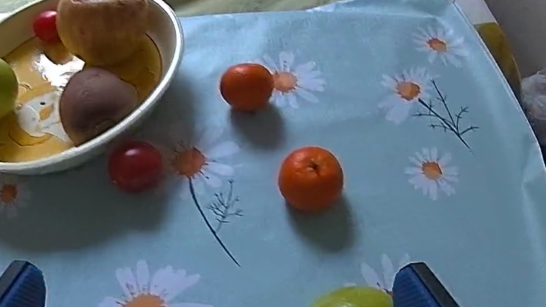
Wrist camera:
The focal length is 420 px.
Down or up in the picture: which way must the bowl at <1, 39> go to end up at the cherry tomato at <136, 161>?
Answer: down
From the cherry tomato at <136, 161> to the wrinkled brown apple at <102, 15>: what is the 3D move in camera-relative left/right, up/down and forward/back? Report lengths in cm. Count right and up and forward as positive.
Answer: (-3.1, +10.0, +2.7)
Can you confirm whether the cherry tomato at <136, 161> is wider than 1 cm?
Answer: yep
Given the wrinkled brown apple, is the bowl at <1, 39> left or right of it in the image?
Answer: left
